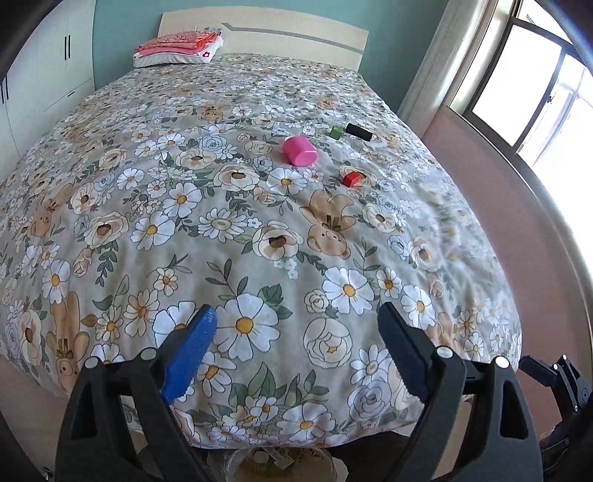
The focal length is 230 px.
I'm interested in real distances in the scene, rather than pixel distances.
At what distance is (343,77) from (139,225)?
164.0 cm

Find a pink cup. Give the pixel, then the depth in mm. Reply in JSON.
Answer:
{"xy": [299, 149], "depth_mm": 452}

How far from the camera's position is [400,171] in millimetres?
571

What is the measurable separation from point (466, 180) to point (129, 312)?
1736 millimetres

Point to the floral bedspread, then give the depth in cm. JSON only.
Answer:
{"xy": [222, 230], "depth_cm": 33.4}

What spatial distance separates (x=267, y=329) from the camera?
25.3 cm

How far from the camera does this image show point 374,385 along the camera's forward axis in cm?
24.0

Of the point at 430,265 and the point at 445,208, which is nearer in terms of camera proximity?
the point at 430,265

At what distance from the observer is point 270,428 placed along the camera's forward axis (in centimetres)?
21.0

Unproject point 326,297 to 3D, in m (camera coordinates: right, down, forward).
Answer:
(0.036, 0.068, 0.296)

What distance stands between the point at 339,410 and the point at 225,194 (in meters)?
0.380

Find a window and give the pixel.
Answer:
[537,74]

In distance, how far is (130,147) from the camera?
0.403 meters

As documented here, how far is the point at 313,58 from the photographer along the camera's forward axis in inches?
54.71

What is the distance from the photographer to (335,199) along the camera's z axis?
1.424 feet

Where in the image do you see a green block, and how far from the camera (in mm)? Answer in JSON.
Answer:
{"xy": [336, 132], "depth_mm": 596}

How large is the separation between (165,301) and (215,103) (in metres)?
0.678

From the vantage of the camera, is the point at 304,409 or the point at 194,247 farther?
the point at 194,247

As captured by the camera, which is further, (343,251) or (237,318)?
(343,251)

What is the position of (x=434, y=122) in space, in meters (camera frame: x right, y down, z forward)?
(1.109, -1.013, 1.404)

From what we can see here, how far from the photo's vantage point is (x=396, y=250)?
38.5 centimetres

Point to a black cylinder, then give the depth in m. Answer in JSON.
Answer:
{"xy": [358, 132], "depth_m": 0.641}

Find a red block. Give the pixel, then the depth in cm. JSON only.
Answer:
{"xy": [351, 179], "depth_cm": 46.7}
